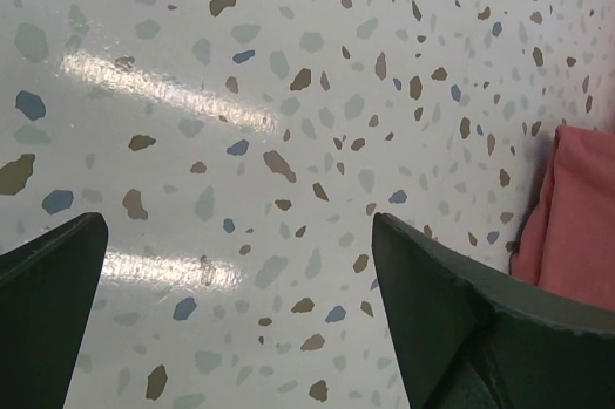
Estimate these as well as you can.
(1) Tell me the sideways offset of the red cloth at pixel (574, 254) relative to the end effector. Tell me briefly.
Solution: Roughly 297mm to the right.
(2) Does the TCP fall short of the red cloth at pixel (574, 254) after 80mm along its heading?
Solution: Yes
